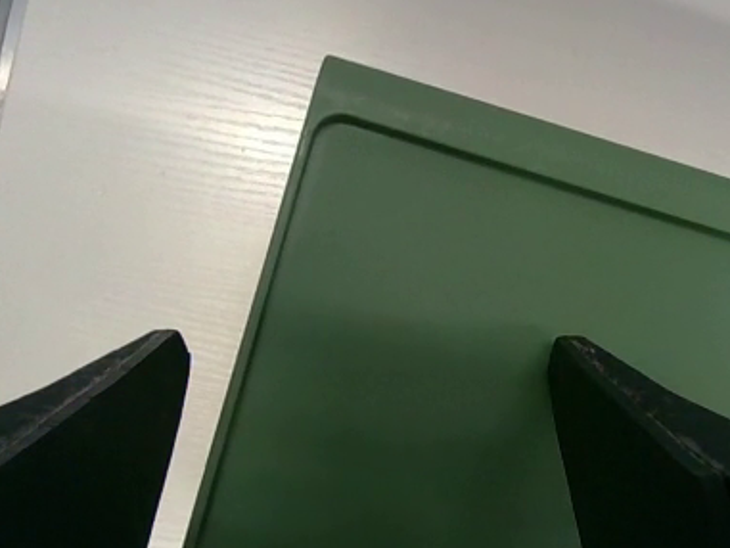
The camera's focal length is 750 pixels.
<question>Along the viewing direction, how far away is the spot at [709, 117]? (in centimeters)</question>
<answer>38</answer>
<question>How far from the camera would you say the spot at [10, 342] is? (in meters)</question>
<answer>0.36</answer>
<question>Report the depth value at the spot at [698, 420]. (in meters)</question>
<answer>0.10</answer>
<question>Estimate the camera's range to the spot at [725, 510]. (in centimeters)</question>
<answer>7</answer>
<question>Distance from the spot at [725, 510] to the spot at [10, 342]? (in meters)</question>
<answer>0.35</answer>
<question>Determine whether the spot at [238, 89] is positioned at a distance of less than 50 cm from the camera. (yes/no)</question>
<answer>yes</answer>
